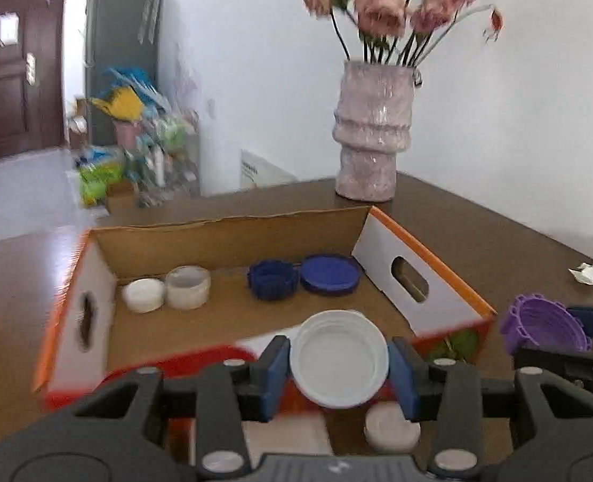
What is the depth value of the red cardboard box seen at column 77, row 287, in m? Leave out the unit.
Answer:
0.303
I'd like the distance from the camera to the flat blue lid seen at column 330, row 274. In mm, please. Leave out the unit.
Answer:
435
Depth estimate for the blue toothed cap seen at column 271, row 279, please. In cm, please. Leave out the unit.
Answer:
41.0
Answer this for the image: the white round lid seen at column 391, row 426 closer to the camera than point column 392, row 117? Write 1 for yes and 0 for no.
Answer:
1
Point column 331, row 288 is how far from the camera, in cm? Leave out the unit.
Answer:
41.4
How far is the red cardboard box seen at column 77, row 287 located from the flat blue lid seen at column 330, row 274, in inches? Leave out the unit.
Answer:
10.3
